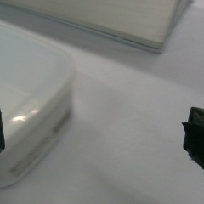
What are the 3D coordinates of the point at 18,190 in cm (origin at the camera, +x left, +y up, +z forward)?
(6.9, -7.3, 14.3)

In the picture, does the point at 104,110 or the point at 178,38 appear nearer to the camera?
the point at 104,110

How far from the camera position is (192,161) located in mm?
168

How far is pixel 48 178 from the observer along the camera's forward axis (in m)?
0.151

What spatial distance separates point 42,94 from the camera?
206mm

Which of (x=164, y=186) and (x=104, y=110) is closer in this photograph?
(x=164, y=186)

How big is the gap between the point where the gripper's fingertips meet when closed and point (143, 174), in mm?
81

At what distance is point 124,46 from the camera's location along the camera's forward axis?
0.874 ft

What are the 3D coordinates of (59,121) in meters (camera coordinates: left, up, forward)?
(0.044, -0.020, 0.186)

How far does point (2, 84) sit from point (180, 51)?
23.6cm

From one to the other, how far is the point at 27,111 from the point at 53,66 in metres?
0.075

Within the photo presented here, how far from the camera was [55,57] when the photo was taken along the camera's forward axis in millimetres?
249

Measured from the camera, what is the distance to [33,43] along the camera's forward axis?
0.267 m

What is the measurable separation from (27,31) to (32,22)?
2.7 cm

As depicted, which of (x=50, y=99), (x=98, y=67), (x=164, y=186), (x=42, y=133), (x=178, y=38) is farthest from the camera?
(x=178, y=38)

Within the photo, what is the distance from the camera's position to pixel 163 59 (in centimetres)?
25.0

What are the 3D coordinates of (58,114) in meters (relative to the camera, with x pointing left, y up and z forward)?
(0.046, -0.013, 0.191)

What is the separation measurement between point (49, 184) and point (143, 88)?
141 mm

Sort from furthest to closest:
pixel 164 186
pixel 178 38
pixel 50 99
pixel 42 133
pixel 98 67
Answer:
pixel 178 38 → pixel 98 67 → pixel 50 99 → pixel 42 133 → pixel 164 186

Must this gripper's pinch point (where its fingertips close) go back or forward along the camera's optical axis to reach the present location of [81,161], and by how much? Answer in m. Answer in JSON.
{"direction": "forward", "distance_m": 0.049}

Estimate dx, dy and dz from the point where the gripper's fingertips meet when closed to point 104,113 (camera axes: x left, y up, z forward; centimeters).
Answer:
(-0.9, -0.5, 8.2)

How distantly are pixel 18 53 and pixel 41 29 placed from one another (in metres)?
0.068

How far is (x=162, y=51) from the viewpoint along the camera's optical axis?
0.259 m

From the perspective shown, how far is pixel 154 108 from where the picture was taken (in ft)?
0.659

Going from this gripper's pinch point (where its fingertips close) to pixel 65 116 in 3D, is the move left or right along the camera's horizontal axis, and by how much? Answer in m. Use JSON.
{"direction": "left", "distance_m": 0.031}

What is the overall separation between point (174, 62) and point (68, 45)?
0.476 ft

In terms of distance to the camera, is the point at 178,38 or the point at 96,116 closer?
the point at 96,116
